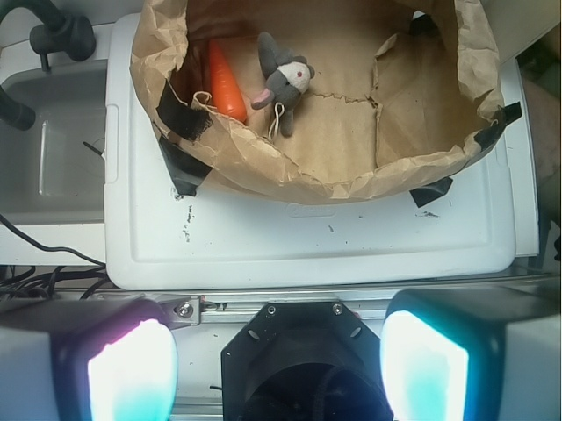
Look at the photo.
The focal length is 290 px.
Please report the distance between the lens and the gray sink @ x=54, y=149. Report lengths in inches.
14.3 in.
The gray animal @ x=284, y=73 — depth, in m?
Approximately 0.246 m.
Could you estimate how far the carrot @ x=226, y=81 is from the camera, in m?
The depth is 0.272 m.
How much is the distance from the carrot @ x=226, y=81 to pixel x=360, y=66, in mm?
I'd say 140 mm.
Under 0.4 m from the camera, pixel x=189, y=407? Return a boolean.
True
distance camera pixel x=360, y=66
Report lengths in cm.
About 29.3 cm from the camera.
